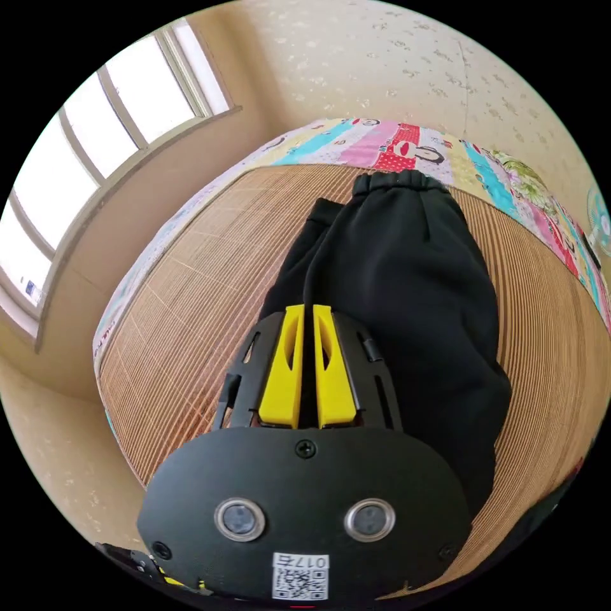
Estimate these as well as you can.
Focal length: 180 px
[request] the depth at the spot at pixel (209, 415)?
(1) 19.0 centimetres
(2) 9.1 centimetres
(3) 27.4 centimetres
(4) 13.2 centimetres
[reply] 1
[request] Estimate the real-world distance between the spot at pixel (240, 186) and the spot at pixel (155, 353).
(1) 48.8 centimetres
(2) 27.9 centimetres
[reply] 1
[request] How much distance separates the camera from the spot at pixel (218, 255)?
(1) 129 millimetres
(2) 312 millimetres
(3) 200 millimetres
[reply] 2
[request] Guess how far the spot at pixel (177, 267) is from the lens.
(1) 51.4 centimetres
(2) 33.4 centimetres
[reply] 2
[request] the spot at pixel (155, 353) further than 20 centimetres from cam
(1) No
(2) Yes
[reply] 2
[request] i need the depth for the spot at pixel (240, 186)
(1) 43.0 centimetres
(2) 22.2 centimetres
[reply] 1
